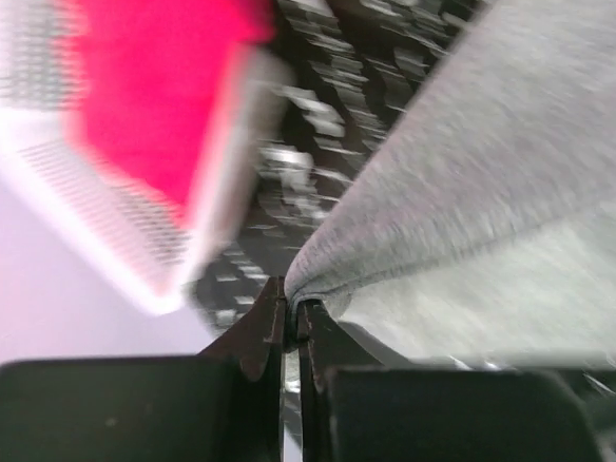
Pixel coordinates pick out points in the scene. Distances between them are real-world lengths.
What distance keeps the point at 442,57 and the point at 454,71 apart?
18mm

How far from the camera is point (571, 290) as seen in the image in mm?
262

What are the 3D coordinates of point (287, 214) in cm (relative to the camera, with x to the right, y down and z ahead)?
(-2.0, -1.6, 39.9)

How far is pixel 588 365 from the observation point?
0.287 metres

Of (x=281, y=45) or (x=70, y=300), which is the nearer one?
(x=281, y=45)

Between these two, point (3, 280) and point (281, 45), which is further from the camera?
point (3, 280)

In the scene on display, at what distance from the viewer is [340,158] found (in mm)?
353

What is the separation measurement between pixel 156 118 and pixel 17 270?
0.285 meters

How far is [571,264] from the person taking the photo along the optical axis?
257mm

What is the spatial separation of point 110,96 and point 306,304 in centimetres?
27.5

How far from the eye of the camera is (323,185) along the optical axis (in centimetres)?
36.9

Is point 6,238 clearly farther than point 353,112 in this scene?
Yes

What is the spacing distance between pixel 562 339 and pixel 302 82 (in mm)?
278

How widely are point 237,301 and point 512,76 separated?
0.344m

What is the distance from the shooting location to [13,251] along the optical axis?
45.1 centimetres

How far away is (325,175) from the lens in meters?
0.365

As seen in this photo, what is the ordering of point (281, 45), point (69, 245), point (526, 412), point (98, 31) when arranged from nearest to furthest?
point (526, 412) < point (98, 31) < point (281, 45) < point (69, 245)

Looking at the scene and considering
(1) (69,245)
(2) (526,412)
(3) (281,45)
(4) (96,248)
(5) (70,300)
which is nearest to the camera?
(2) (526,412)

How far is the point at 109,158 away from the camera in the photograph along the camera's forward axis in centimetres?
38.7

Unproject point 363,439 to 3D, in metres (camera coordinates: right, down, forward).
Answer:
(0.005, 0.017, 0.034)

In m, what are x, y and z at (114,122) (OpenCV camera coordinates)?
(-0.158, -0.088, 0.331)

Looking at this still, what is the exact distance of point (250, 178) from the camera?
41.2 cm

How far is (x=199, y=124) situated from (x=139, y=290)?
18.0cm
